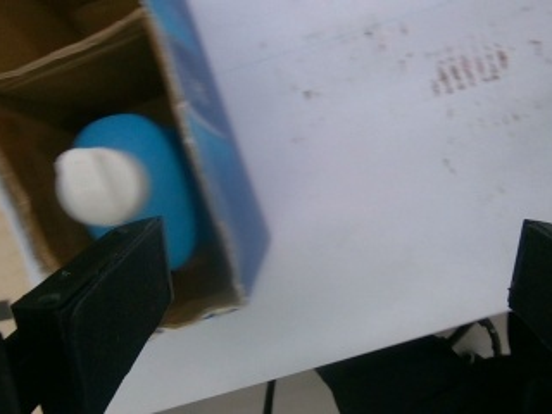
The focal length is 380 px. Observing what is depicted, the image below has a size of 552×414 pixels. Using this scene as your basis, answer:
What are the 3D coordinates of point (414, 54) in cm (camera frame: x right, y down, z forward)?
(12.5, -13.8, 32.8)

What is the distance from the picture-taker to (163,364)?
377 millimetres

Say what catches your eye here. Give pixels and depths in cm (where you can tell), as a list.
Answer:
- bottle (150, 173): 18.1 cm
- carton (225, 173)

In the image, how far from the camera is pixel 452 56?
327 millimetres

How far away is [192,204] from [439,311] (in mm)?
278

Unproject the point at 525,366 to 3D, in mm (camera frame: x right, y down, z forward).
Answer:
(321, 206, 457)

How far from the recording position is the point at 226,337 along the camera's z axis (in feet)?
1.216

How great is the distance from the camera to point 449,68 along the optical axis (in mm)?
329

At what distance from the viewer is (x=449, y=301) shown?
1.170 feet

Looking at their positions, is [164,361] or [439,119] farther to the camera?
[164,361]

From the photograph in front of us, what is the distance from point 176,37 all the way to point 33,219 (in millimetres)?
125

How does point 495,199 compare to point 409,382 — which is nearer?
point 495,199

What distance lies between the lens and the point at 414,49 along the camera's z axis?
32.8 cm

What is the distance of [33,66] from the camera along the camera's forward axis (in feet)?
0.617

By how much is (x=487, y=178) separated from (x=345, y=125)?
145mm

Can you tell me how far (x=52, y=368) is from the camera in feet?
0.209

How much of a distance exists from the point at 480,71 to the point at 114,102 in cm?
31.5

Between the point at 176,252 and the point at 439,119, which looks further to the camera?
the point at 439,119
